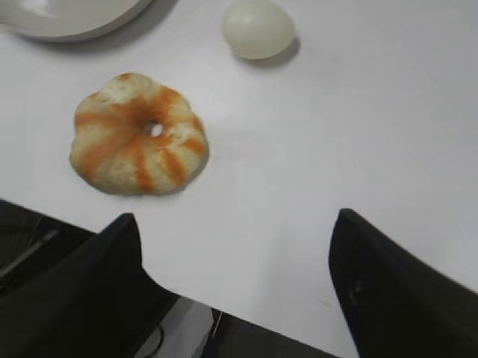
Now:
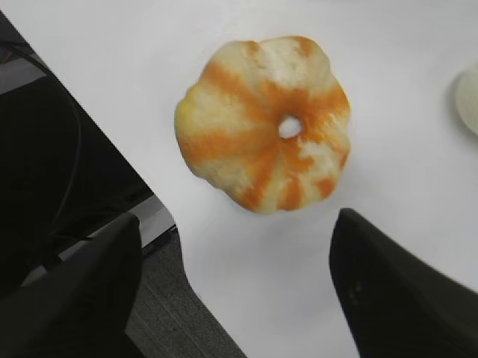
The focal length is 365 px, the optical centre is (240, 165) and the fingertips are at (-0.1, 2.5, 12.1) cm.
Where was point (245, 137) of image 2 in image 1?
[111, 139]
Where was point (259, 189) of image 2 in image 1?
[141, 167]
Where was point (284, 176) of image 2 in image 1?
[156, 151]
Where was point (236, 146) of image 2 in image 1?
[108, 147]
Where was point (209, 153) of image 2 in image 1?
[95, 162]
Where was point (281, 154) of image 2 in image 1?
[146, 139]
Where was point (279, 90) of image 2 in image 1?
[123, 105]
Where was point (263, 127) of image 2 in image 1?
[121, 129]
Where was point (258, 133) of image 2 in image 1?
[118, 132]
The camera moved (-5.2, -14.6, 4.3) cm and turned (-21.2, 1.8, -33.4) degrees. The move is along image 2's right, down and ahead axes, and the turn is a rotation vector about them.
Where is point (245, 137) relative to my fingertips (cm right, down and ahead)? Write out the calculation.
In image 1: (111, 139)
Lens distortion: small
Corrected for the turn = (111, 139) rotated by (21.2, -1.8, 33.4) degrees = (163, -86)
Disparity in y = -86 - 137 = -223 px
Pixels from centre = -86 - 165 = -251 px
Depth = (focal length × move down - pixels from centre × move ahead) / disparity = (365 × (-14.6) - (-251) × 4.3) / (-223) = (-5329 - (-1079.3)) / (-223) = -4249.7 / (-223) = 19.1 cm
Right of the camera = (x - centre x) × depth / focal length = (245 - 240) × 19.1 / 365 = 0.3 cm
Down from the camera = (y - centre y) × depth / focal length = (137 - 165) × 19.1 / 365 = -1.5 cm
From the fingertips = (right, down, depth) - fingertips = (0.3, -1.5, 19.1) - (-0.1, 2.5, 12.1) = (0.4, -4.0, 7.0) cm
If I closed now, would that point be between the fingertips? no
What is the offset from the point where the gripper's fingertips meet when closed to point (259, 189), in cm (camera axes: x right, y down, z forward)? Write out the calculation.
In image 1: (141, 167)
Lens distortion: small
Corrected for the turn = (141, 167) rotated by (21.2, -1.8, 33.4) degrees = (177, -34)
Disparity in y = -34 - 189 = -223 px
Pixels from centre = -34 - 165 = -199 px
Depth = (focal length × move down - pixels from centre × move ahead) / disparity = (365 × (-14.6) - (-199) × 4.3) / (-223) = (-5329 - (-855.7)) / (-223) = -4473.3 / (-223) = 20.1 cm
Right of the camera = (x - centre x) × depth / focal length = (259 - 240) × 20.1 / 365 = 1.0 cm
Down from the camera = (y - centre y) × depth / focal length = (189 - 165) × 20.1 / 365 = 1.3 cm
From the fingertips = (right, down, depth) - fingertips = (1.0, 1.3, 20.1) - (-0.1, 2.5, 12.1) = (1.1, -1.2, 8.0) cm
If I closed now, would that point be between the fingertips? no
